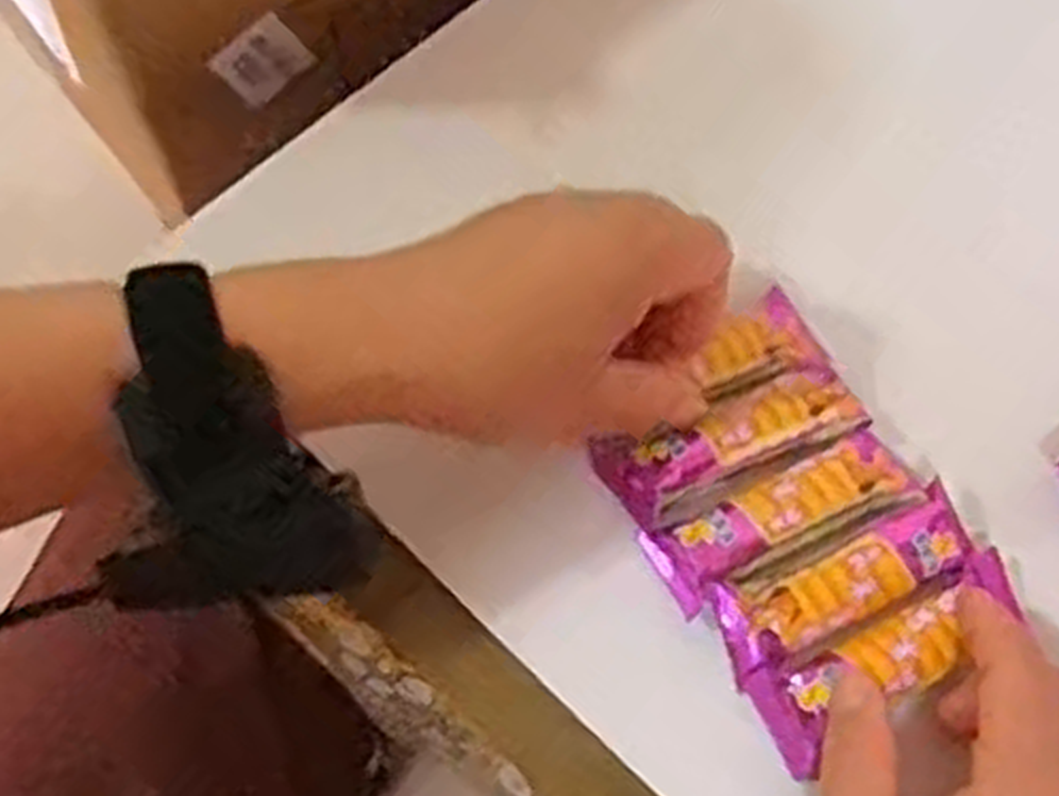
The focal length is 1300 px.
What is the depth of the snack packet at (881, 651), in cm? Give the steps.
Endpoints: (768, 734), (1015, 596)
Real size: about 8.7 cm
Size in the image = sqrt((1015 - 768)^2 + (734 - 596)^2) = 283 px
Depth = focal length * real size / size in the image = 1300 * 8.7 / 283 = 40.0 cm
